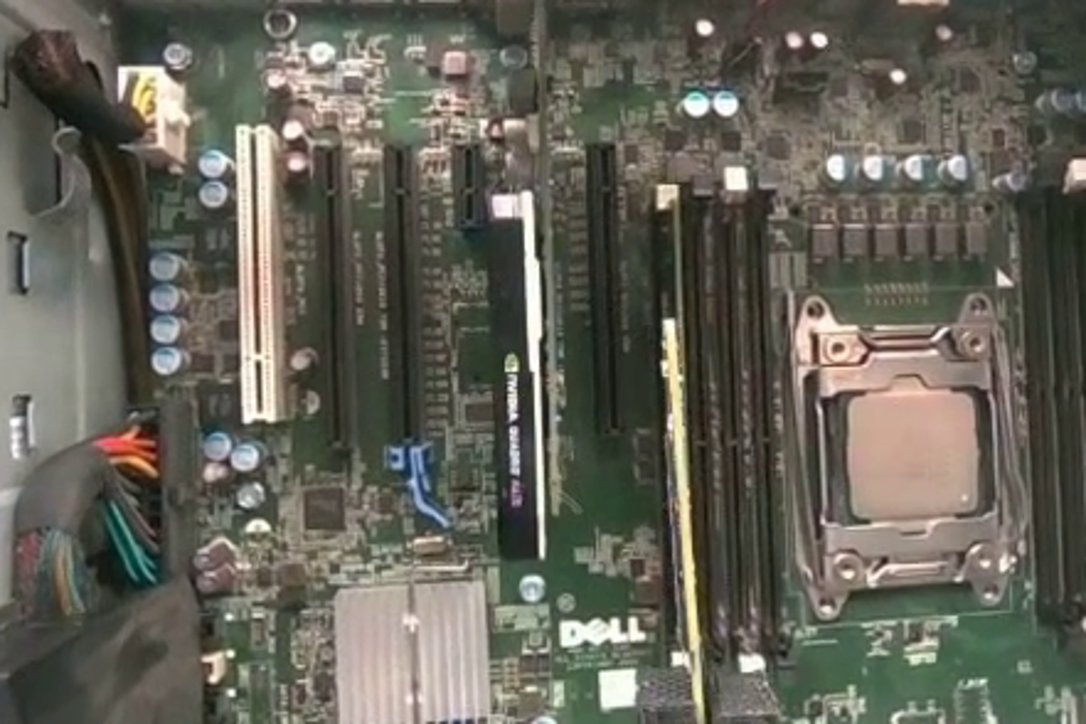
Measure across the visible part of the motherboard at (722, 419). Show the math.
Actual size ≈ 27.0 cm
Edge pixels: (201, 449), (1059, 400)
Size in pixels = √((1059 − 201)² + (449 − 400)²) = 859 px
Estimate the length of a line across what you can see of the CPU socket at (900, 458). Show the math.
Actual size ≈ 8.3 cm
Edge pixels: (890, 327), (911, 584)
Size in pixels = √((911 − 890)² + (584 − 327)²) = 258 px
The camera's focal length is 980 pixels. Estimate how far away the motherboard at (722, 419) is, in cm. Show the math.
Depth = focal length × actual size / size in pixels = 980 × 27.0 / 859 = 30.8 cm
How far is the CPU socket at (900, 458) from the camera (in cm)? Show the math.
Depth = focal length × actual size / size in pixels = 980 × 8.3 / 258 = 31.5 cm
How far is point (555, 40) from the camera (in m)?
0.307
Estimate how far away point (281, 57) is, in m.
0.295
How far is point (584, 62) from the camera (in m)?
0.308
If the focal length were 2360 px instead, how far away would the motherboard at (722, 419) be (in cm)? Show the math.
Depth = focal length × actual size / size in pixels = 2360 × 27.0 / 859 = 74.2 cm
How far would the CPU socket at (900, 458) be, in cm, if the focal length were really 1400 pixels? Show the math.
Depth = focal length × actual size / size in pixels = 1400 × 8.3 / 258 = 45.0 cm
